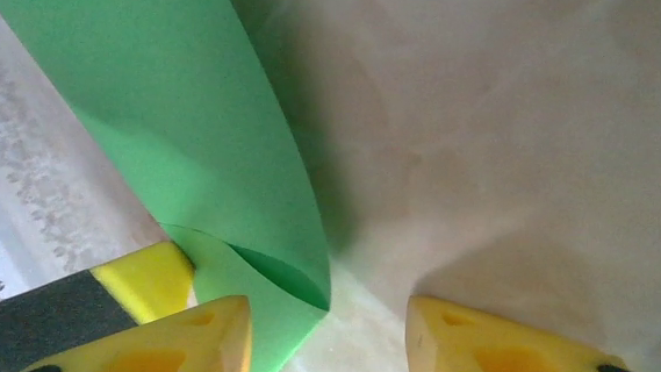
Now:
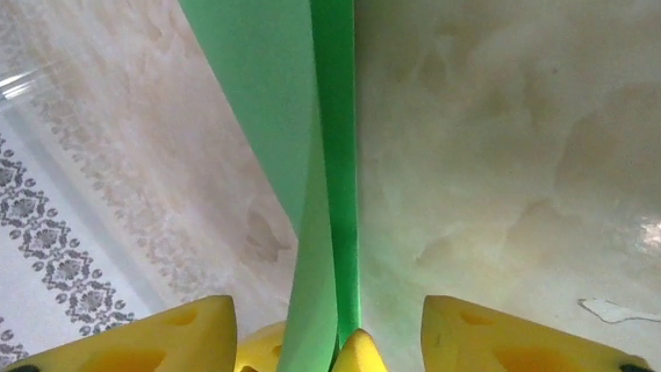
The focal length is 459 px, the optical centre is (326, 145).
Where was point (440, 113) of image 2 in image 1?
[624, 103]
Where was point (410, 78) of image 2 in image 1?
[580, 17]
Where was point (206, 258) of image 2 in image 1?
[87, 222]
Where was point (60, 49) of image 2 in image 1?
out of view
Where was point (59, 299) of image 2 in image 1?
out of view
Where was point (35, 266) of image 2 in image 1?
out of view
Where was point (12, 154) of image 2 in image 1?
out of view
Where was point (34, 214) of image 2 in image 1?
out of view
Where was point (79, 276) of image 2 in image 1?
out of view
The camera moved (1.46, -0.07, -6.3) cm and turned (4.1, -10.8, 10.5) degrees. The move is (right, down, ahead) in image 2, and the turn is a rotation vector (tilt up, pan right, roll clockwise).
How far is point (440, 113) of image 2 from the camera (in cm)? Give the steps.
In image 1: (624, 103)
Lens distortion: small
Without the rotation = (624, 103) rotated by (-4.1, 10.8, -10.5) degrees = (749, 62)
Disparity in x = 749 - 440 = 309 px
Pixels from centre = 749 - 326 = 423 px
Depth = (focal length × move right - pixels from centre × move ahead) / disparity = (459 × 1.46 - 423 × (-6.3)) / 309 = (670.14 - (-2664.9)) / 309 = 3335.04 / 309 = 10.8 cm
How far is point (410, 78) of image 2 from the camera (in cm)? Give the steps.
In image 1: (580, 17)
Lens distortion: small
Without the rotation = (580, 17) rotated by (-4.1, 10.8, -10.5) degrees = (670, -19)
Disparity in x = 670 - 410 = 260 px
Pixels from centre = 670 - 326 = 344 px
Depth = (focal length × move right - pixels from centre × move ahead) / disparity = (459 × 1.46 - 344 × (-6.3)) / 260 = (670.14 - (-2167.2)) / 260 = 2837.34 / 260 = 10.9 cm
